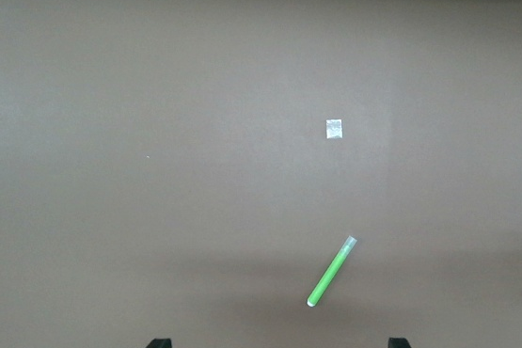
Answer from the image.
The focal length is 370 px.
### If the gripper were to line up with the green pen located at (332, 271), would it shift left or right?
right

